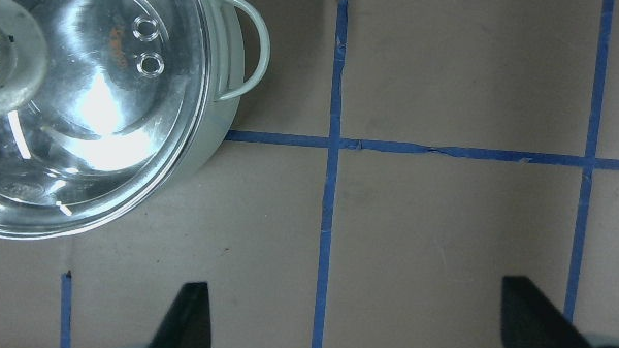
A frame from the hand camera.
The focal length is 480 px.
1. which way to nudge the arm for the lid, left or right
left
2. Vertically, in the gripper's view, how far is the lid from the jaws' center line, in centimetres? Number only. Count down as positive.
-9.3
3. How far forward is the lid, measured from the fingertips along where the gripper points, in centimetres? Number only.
21.7
